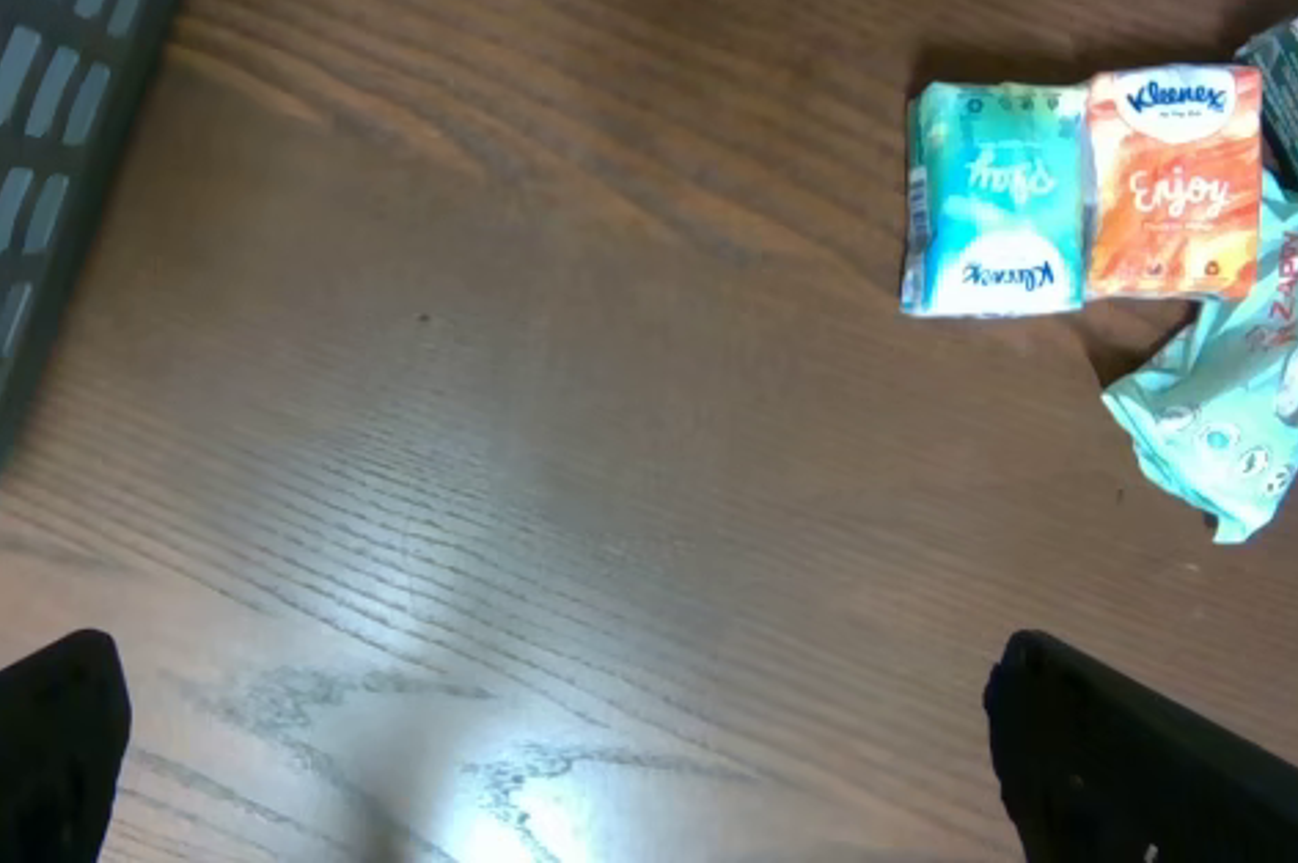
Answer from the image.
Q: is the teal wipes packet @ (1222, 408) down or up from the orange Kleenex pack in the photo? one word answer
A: down
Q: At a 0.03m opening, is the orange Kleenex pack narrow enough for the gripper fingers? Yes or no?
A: No
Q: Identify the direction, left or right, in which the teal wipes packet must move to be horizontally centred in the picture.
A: left
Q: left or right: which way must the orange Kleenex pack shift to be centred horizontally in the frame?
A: left
